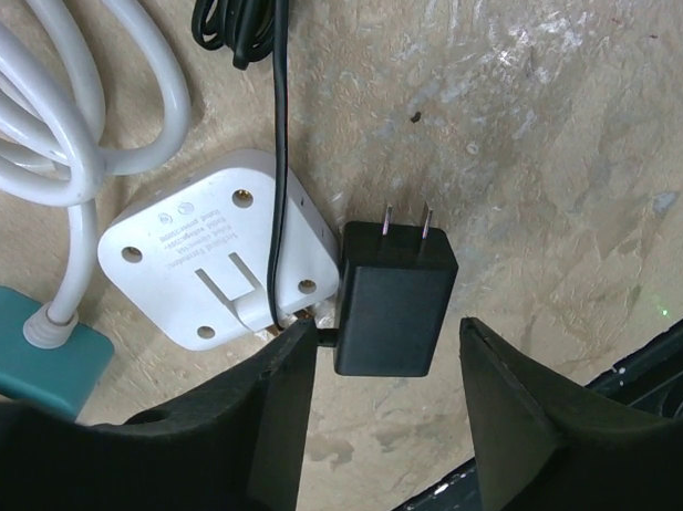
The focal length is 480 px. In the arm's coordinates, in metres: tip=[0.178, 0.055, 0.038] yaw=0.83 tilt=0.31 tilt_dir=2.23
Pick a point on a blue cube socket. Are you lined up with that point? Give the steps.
Blue cube socket: at (49, 377)
Going straight down, the gripper lands at: (388, 326)
Error right in the picture ~ -0.111 m
Error up in the picture ~ -0.016 m
Picture right, in the arm's axes = (cos(yaw), sin(yaw)) = (cos(0.83), sin(0.83)) = (0.675, 0.738)
Picture up, in the arm's axes = (-sin(yaw), cos(yaw)) = (-0.738, 0.675)
Move = error right * picture right + error up * picture up = -0.111 * (0.675, 0.738) + (-0.016) * (-0.738, 0.675) = (-0.063, -0.093) m
Goal = tip + move = (0.178, 0.055) + (-0.063, -0.093) = (0.115, -0.038) m
Distance to move = sqrt((-0.063)**2 + (-0.093)**2) = 0.112 m
Lined up (within 0.02 m)? 0.112 >= 0.02, so no
